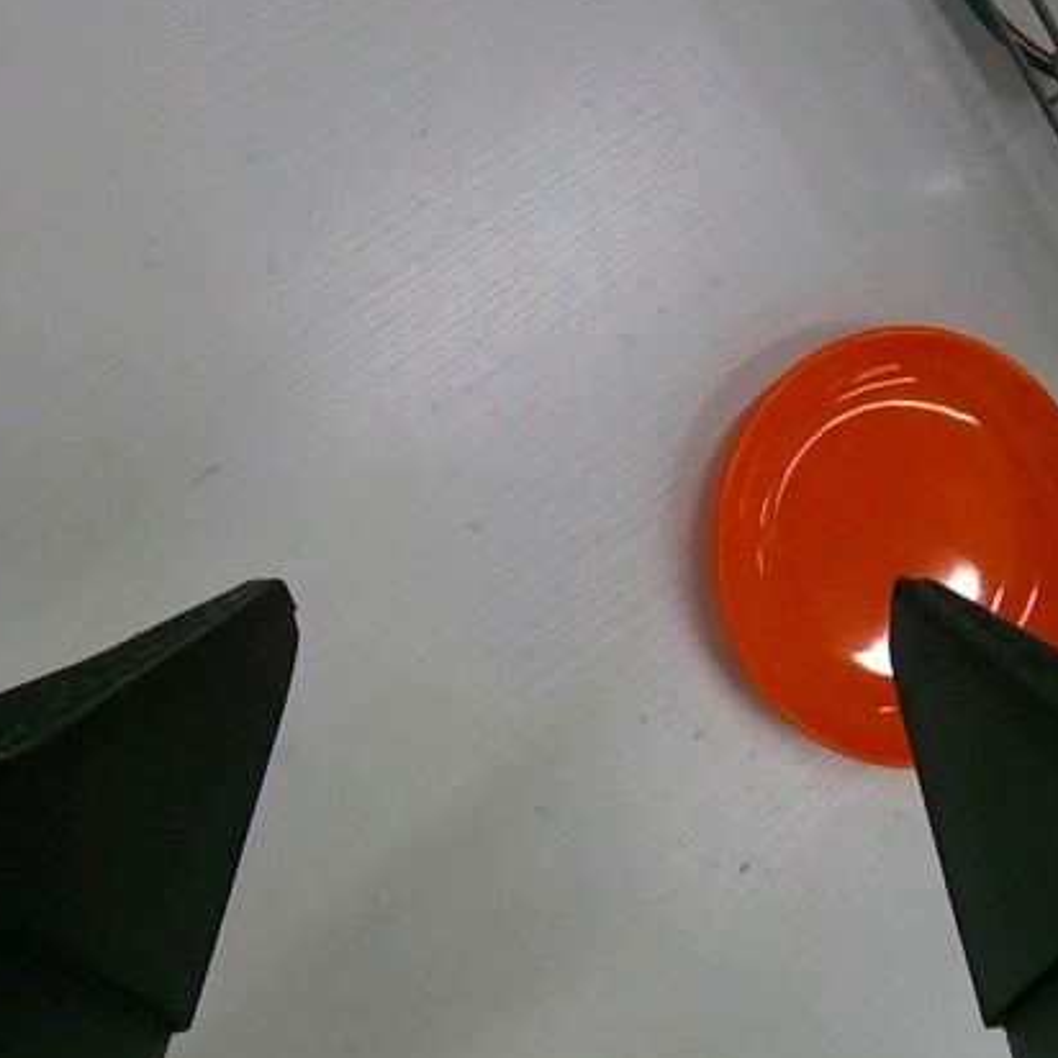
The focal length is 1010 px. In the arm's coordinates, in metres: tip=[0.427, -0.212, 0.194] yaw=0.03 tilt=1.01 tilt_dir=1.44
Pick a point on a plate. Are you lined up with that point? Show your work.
Plate: at (905, 453)
Where the gripper would land, going straight down: (469, 597)
Offset right in the image ≈ 0.151 m
Offset up in the image ≈ 0.049 m
Image right, in the arm's axes = (cos(yaw), sin(yaw)) = (cos(0.03), sin(0.03)) = (1.000, 0.030)
Image up, in the arm's axes = (-sin(yaw), cos(yaw)) = (-0.030, 1.000)
Move = offset right × image right + offset up × image up = 0.151 × (1.000, 0.030) + 0.049 × (-0.030, 1.000) = (0.150, 0.054) m
New position = tip + move = (0.427, -0.212) + (0.150, 0.054) = (0.577, -0.158) m
Distance to move = √(0.150² + 0.054²) = 0.159 m
Lined up (within 0.02 m)? 0.159 ≥ 0.02, so no
